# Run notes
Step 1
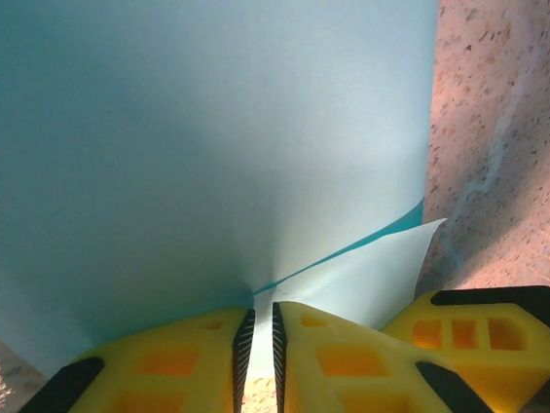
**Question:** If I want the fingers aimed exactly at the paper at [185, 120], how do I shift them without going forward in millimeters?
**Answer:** Left by 12 mm, up by 54 mm

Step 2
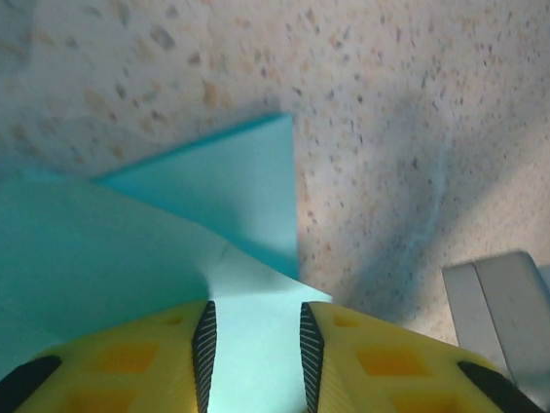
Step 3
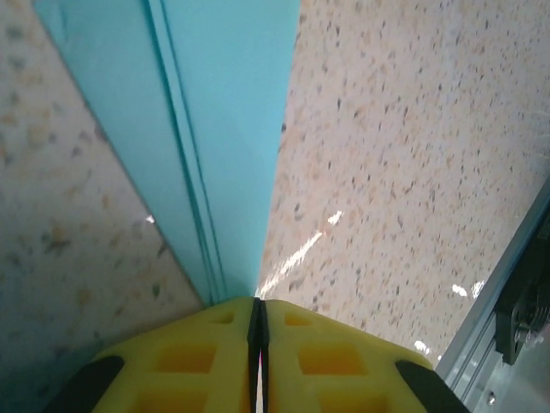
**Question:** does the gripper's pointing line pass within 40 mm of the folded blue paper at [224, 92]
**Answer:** No

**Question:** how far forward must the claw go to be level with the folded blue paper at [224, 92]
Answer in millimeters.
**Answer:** 9 mm

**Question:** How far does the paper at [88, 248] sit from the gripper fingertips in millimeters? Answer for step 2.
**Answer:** 46 mm

